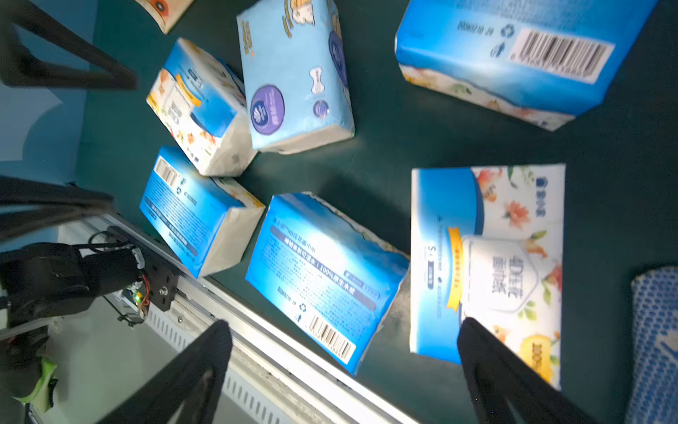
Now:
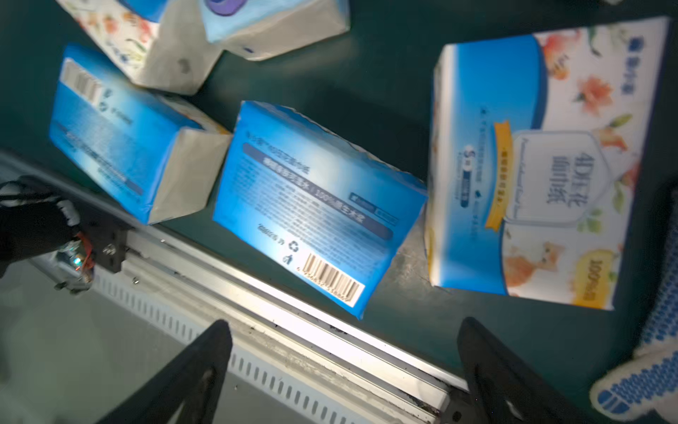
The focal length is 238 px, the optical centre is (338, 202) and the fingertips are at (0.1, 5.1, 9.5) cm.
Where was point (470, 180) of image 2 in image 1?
[434, 268]
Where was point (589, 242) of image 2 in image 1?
[528, 328]
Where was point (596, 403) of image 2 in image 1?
out of view
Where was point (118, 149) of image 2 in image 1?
[184, 221]
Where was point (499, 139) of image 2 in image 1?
[453, 240]
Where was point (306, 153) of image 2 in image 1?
[314, 238]
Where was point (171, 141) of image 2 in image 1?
[221, 218]
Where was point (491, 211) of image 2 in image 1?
[450, 294]
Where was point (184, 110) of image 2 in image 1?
[232, 190]
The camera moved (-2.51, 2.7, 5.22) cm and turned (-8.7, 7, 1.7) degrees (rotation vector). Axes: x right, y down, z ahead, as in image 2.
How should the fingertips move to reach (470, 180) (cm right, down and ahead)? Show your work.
Same point in image 1: (434, 268)
Lens distortion: small
With the camera's turn undone = (434, 268) rotated by (8.7, -7, -1.7) degrees = (401, 226)
Shift in x = 401 − 470 = -69 px
Pixels from centre = 401 − 338 = 63 px
Depth = (focal length × move right − pixels from centre × move ahead) / shift = (238 × (-2.51) − 63 × 5.22) / (-69) = (-597.38 − 328.86) / (-69) = -926.24 / (-69) = 13.4 cm
Right of the camera = (x − centre x) × depth / focal length = (470 − 338) × 13.4 / 238 = 7.4 cm
Down from the camera = (y − centre y) × depth / focal length = (180 − 202) × 13.4 / 238 = -1.2 cm
From the fingertips = (right, down, depth) − fingertips = (7.4, -1.2, 13.4) − (0.1, 5.1, 9.5) = (7.3, -6.3, 3.9) cm
Between the fingers? no
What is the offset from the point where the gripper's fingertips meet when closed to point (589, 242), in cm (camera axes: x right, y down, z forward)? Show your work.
Same point in image 1: (528, 328)
Lens distortion: small
With the camera's turn undone = (528, 328) rotated by (8.7, -7, -1.7) degrees = (478, 273)
Shift in x = 478 − 589 = -111 px
Pixels from centre = 478 − 338 = 140 px
Depth = (focal length × move right − pixels from centre × move ahead) / shift = (238 × (-2.51) − 140 × 5.22) / (-111) = (-597.38 − 730.8) / (-111) = -1328.18 / (-111) = 12.0 cm
Right of the camera = (x − centre x) × depth / focal length = (589 − 338) × 12.0 / 238 = 12.7 cm
Down from the camera = (y − centre y) × depth / focal length = (242 − 202) × 12.0 / 238 = 2.0 cm
From the fingertips = (right, down, depth) − fingertips = (12.7, 2.0, 12.0) − (0.1, 5.1, 9.5) = (12.6, -3.1, 2.5) cm
Between the fingers? no
